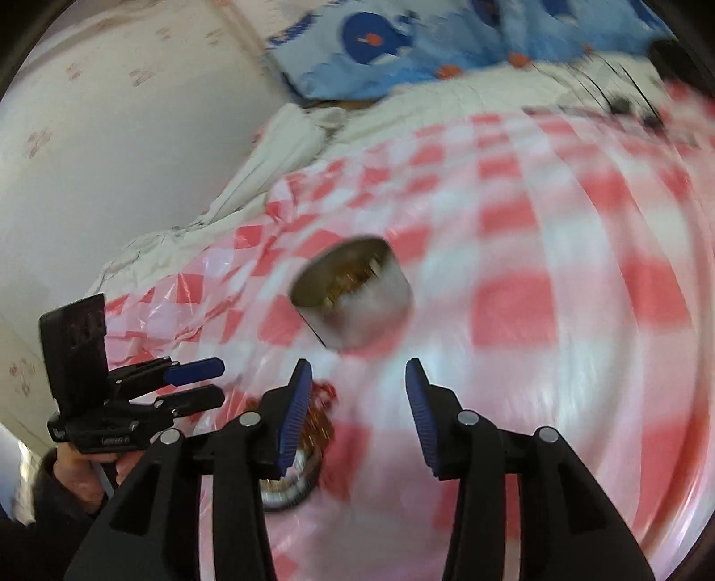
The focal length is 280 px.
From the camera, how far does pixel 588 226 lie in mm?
152

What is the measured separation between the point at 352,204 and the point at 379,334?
0.237 metres

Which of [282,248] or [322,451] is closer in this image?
[322,451]

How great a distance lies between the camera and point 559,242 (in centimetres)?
16.4

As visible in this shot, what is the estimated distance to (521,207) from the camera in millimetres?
215

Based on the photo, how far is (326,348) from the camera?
0.242 m

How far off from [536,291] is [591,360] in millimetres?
61

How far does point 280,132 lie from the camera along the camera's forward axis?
709mm

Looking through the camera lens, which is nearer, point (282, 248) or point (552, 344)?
point (552, 344)

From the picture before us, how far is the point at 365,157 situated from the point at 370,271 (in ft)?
1.130

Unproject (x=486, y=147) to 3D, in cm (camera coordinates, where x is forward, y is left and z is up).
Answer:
(33.1, -18.8, 22.6)

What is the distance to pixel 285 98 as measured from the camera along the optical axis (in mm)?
938

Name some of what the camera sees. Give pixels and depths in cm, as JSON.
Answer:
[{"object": "metal tin", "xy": [353, 297], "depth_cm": 19.4}]

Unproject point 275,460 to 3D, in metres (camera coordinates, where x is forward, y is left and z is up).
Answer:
(0.063, 0.023, -0.044)

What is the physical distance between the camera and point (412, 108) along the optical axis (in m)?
0.610

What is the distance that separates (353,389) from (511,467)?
0.471ft

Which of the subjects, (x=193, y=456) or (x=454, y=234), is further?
(x=454, y=234)

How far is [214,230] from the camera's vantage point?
0.591 metres
